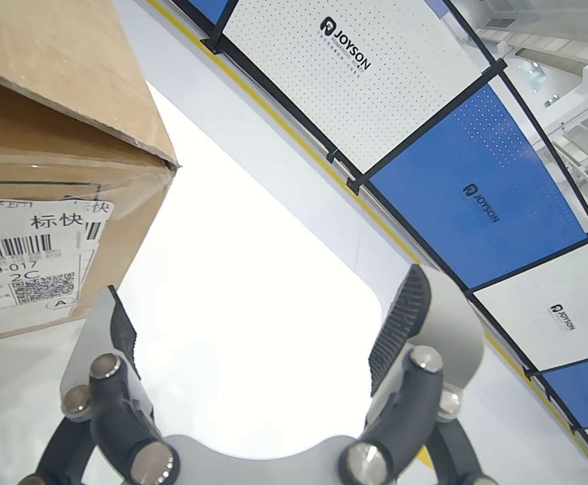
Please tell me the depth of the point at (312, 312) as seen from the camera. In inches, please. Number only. 13.8
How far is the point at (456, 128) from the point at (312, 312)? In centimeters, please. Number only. 213.3
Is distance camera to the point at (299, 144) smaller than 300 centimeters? Yes
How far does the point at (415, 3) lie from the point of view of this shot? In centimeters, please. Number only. 167.5
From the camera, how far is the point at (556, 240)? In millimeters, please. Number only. 2213
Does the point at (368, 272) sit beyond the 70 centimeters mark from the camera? Yes
